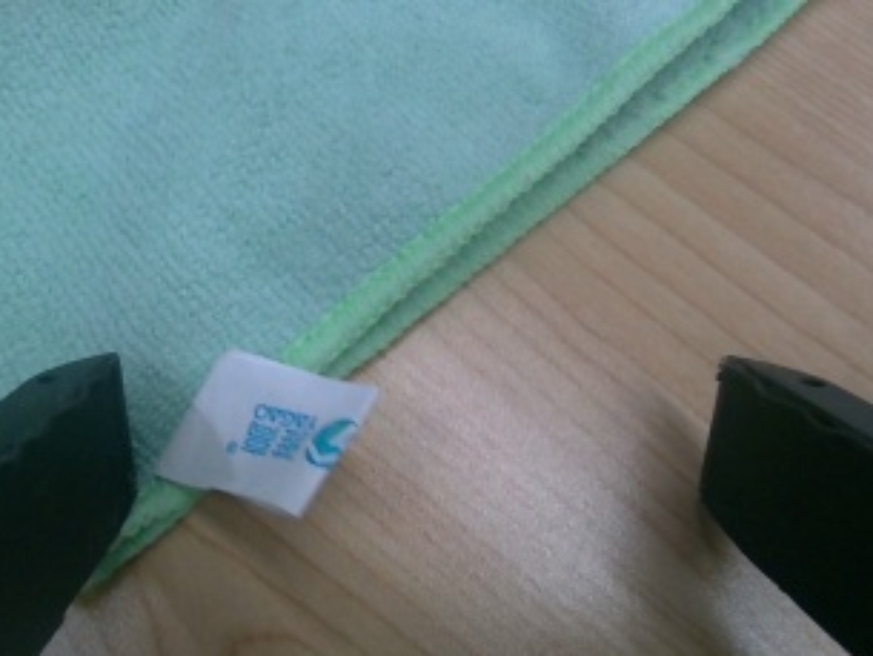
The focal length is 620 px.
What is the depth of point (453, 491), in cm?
9.8
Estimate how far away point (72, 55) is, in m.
0.130
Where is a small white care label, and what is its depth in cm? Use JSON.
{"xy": [273, 419], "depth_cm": 10.0}
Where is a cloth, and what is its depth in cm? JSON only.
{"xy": [170, 181], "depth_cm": 12.0}
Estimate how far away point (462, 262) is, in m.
0.113
